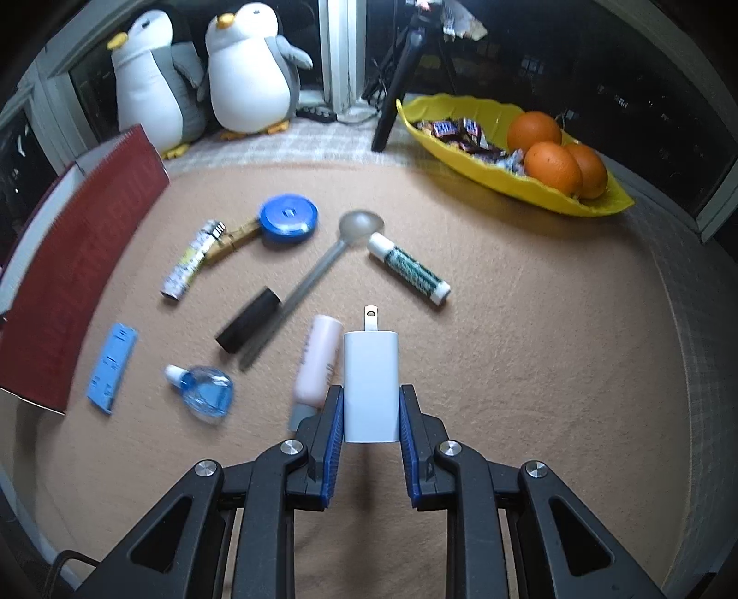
- measured depth of the black cylinder seen at (249,319): 17.8 cm
- point-to-point distance the blue tape measure seen at (289,218)–the green-labelled tube seen at (408,268): 10.5 cm
- the spoon seen at (320,269) vs the small blue dropper bottle seen at (203,390) nearer: the small blue dropper bottle
- depth to the blue tape measure seen at (289,218): 21.5 cm
- the tan mat seen at (531,332)/the pink bottle seen at (318,364) farther from lens: the tan mat
- Euclidean distance the pink bottle seen at (318,364) to the black cylinder seen at (249,319): 6.0 cm
- measured distance the patterned stick seen at (193,261) to the tan mat seen at (531,332): 27.8 cm
